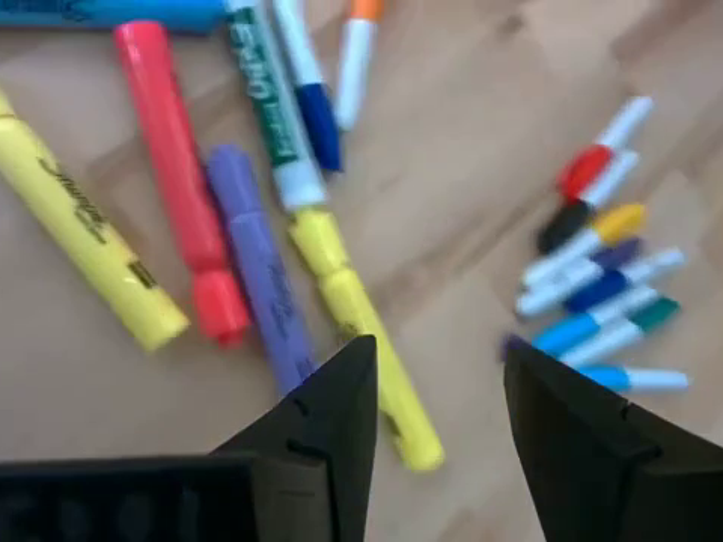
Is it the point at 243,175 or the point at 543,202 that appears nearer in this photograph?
the point at 243,175

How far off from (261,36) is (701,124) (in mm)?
272

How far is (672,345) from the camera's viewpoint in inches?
10.76

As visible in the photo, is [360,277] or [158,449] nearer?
[158,449]

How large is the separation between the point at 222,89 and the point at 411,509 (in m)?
0.20

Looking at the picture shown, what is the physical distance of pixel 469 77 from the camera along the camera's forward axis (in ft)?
0.80

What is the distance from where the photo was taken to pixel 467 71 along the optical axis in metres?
0.24

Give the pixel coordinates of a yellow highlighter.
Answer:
[386, 354]

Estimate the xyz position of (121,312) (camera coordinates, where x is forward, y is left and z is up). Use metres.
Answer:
(0.180, 0.085, -0.015)

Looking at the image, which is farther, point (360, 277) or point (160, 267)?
point (360, 277)

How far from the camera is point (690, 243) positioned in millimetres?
283

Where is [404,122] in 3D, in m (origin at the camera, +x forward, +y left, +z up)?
(0.232, -0.021, 0.071)

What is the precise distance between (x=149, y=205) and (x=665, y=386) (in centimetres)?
27.7

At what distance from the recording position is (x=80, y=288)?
0.622ft

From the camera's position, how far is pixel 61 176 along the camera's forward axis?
0.584 ft

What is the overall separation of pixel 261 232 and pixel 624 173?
0.20 meters

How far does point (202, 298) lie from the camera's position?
0.19 m

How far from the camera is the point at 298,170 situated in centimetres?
19.9
